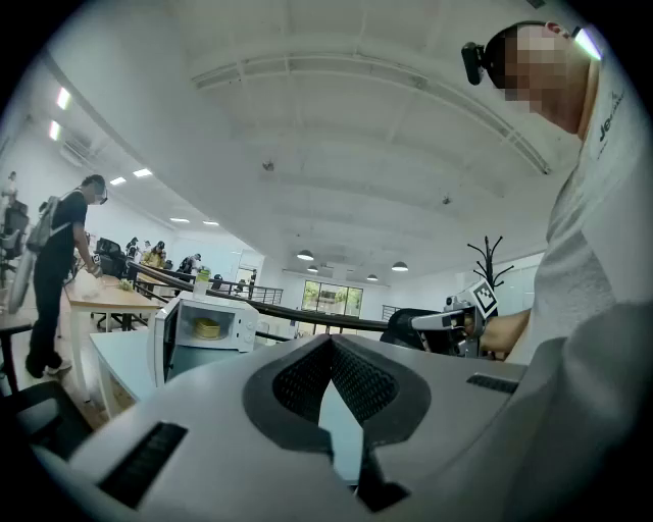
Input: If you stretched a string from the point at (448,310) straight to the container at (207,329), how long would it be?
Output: The estimated distance from the container at (207,329) to the point at (448,310) is 104 cm.
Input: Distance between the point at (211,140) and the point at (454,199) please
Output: Going straight from the point at (211,140) to the point at (454,199) covers 479 cm.
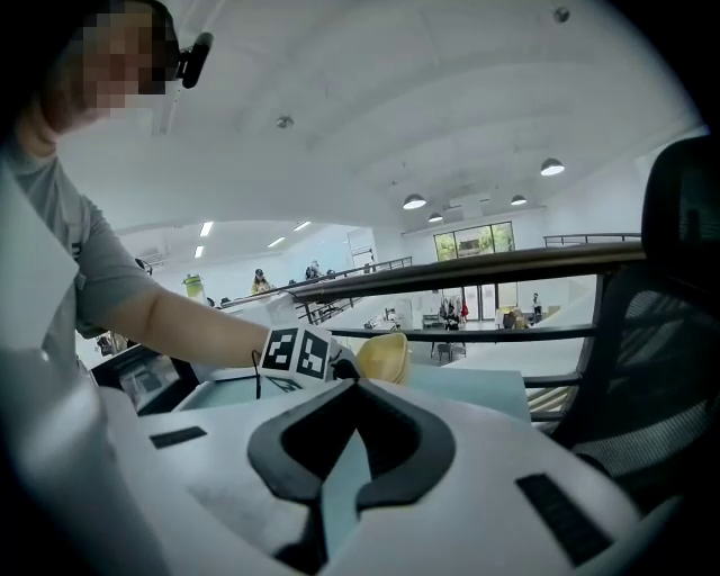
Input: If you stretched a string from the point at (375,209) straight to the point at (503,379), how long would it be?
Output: The estimated distance from the point at (503,379) to the point at (375,209) is 523 cm.
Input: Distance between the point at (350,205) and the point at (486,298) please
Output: Going straight from the point at (350,205) to the point at (486,298) covers 604 cm.
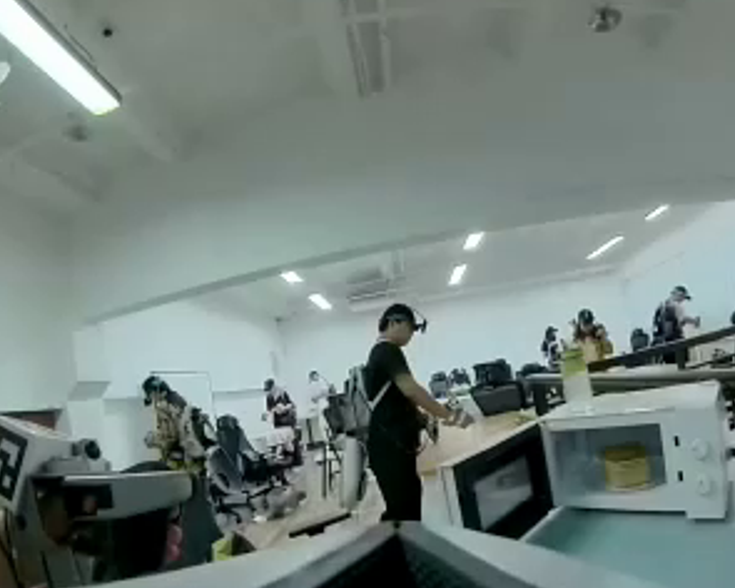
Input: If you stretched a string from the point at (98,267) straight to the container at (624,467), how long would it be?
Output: The estimated distance from the container at (624,467) to the point at (98,267) is 368 cm.
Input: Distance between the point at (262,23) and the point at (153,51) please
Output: Going straight from the point at (262,23) to the point at (153,51) covers 69 cm.
